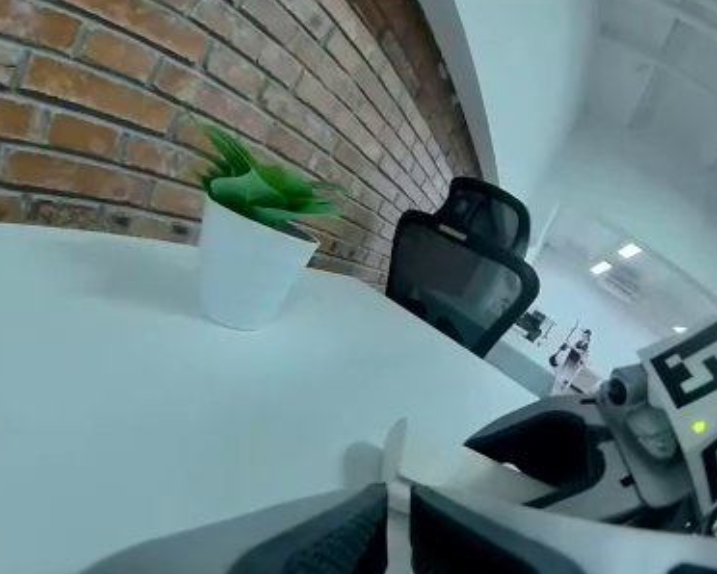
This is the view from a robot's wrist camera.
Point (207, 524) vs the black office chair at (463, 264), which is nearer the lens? Point (207, 524).
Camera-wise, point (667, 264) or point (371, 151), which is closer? Point (371, 151).
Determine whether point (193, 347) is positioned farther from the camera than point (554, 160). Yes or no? No.
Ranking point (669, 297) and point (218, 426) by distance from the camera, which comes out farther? Point (669, 297).
